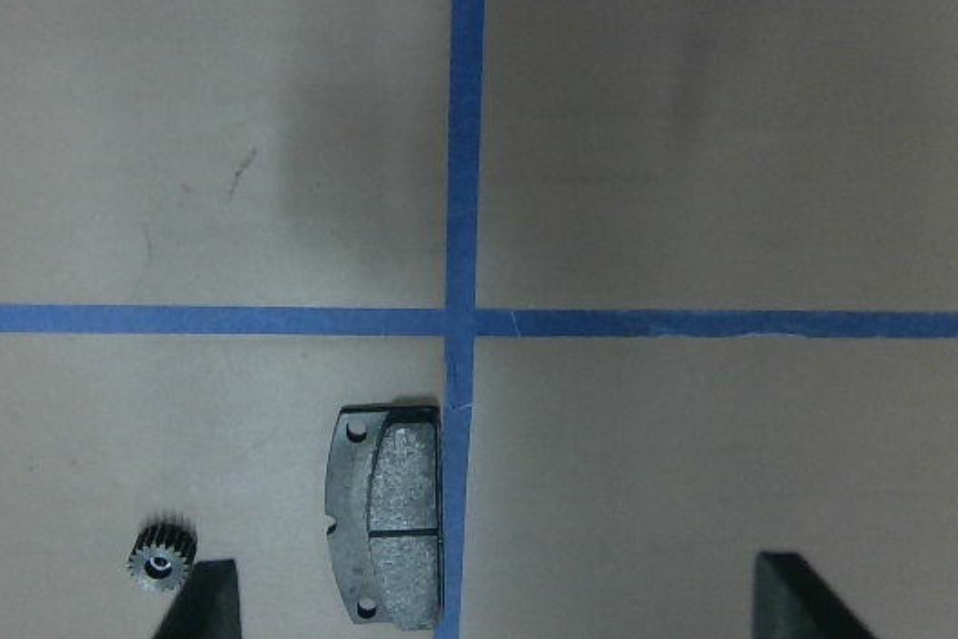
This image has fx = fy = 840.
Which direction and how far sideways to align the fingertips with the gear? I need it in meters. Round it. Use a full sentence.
The lateral shift required before the jaws line up with the gear is 0.11 m left.
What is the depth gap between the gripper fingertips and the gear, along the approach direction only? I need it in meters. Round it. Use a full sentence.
Counting only the direction the gripper points, the gear is ahead of the jaw tips by 0.14 m.
